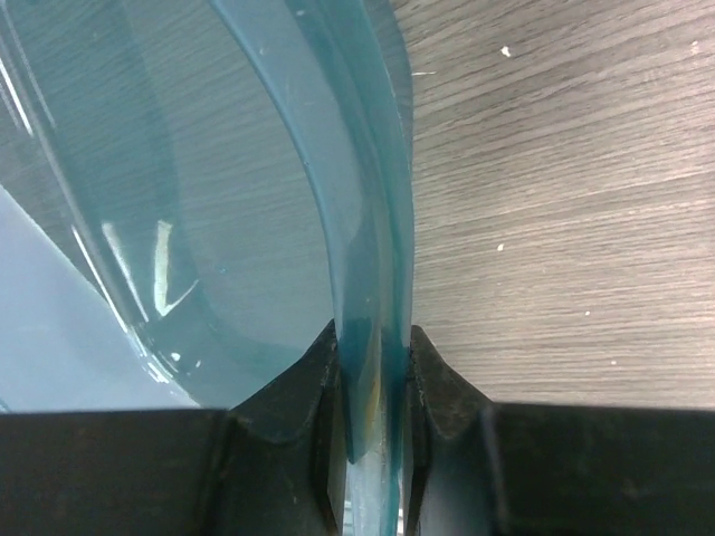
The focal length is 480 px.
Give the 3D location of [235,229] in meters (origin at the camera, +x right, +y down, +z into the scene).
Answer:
(-0.058, -0.018, 0.234)

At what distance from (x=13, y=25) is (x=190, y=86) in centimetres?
8.1

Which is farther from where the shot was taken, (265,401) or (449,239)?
(449,239)

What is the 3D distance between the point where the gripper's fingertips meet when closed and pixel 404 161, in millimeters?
63

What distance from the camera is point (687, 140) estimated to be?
0.450 ft

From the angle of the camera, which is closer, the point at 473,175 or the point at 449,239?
the point at 473,175

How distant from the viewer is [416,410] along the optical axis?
0.08 meters

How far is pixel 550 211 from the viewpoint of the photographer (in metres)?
0.17

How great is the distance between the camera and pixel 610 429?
3.2 cm

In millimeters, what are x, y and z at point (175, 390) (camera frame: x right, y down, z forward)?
(-132, 89, 357)

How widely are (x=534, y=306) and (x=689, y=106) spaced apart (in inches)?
3.66

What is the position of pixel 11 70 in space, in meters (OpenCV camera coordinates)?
(-0.155, -0.088, 0.222)

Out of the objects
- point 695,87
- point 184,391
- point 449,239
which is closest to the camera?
point 695,87

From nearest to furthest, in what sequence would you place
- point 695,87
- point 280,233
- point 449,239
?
point 695,87, point 449,239, point 280,233

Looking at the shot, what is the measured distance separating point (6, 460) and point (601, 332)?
20.3cm

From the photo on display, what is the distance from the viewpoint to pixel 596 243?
0.17 m

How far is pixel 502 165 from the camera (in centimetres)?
16.5

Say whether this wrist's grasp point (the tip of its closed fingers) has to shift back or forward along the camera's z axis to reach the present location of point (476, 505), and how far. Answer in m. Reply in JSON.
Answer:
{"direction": "back", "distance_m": 0.109}

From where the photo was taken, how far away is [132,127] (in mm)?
218

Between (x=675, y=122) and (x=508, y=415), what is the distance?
0.14 meters

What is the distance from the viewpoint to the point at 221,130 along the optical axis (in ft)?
0.66

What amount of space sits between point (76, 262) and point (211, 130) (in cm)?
16.5

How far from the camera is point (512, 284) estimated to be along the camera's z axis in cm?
19.5

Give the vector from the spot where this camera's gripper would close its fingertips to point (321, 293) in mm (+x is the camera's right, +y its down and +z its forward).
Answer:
(-22, -6, 88)

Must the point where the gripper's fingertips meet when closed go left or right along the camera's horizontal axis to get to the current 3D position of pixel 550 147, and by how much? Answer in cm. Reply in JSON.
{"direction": "right", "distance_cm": 5.8}

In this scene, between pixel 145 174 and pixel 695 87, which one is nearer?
pixel 695 87

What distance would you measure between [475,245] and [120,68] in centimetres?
16.0
